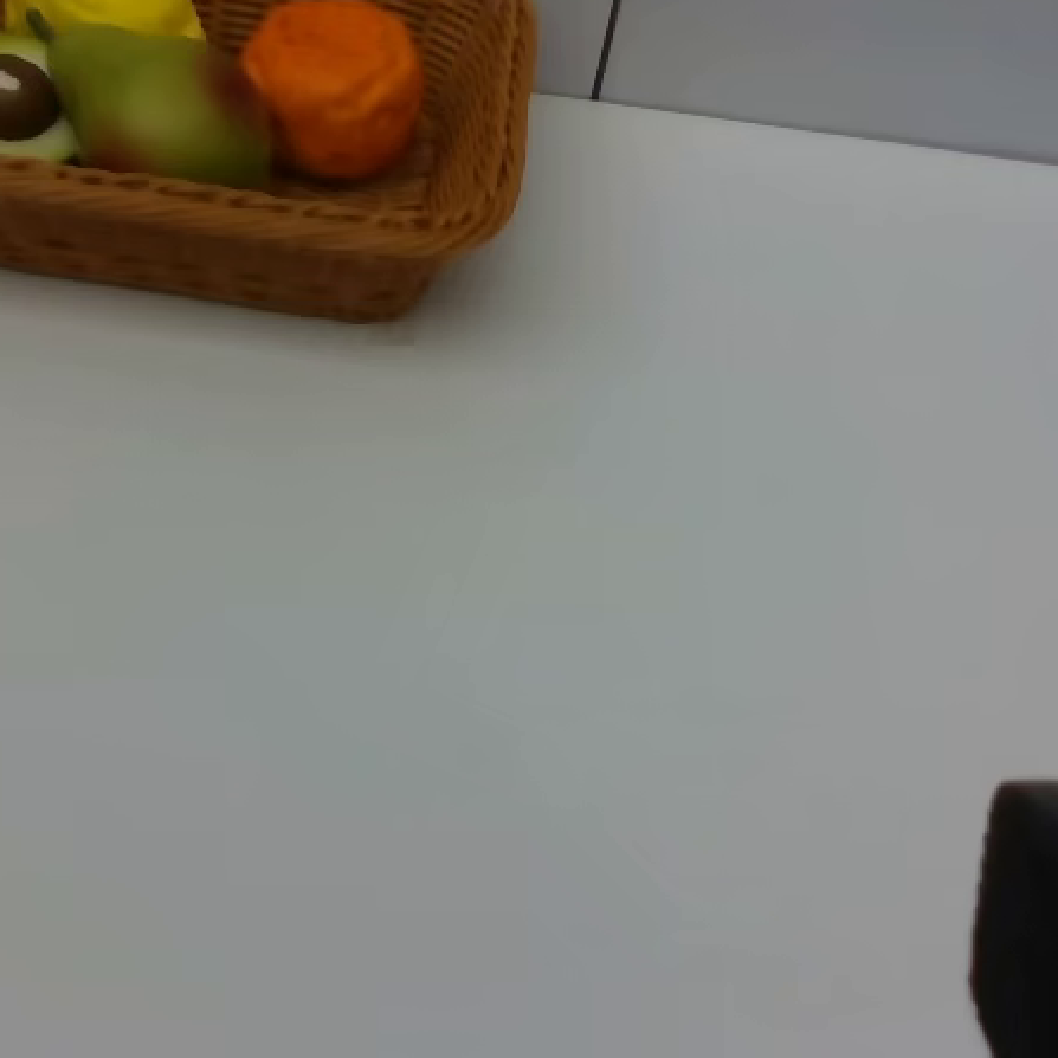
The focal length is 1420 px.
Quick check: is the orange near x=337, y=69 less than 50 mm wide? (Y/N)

N

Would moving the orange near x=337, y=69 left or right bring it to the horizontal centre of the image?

right

